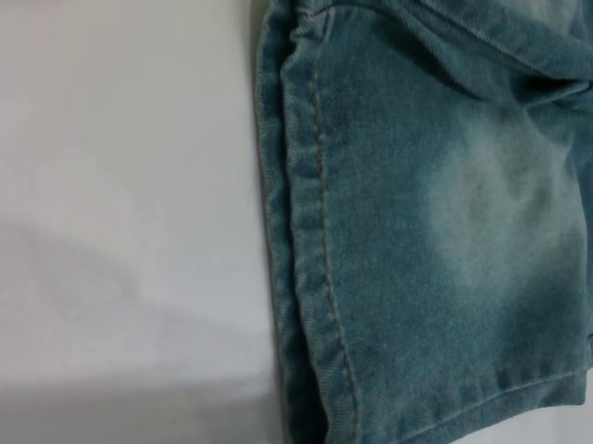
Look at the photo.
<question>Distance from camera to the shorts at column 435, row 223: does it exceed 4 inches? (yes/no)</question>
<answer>yes</answer>
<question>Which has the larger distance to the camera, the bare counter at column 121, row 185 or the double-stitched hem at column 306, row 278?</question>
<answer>the double-stitched hem</answer>
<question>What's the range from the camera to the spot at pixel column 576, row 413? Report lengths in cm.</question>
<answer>approx. 38.5 centimeters</answer>
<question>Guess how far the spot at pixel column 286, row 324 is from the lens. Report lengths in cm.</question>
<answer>approx. 19.0 centimeters</answer>
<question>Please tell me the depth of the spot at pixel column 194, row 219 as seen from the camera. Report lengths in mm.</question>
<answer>approx. 165 millimeters</answer>
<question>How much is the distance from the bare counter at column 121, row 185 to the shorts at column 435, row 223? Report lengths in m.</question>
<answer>approx. 0.149 meters</answer>
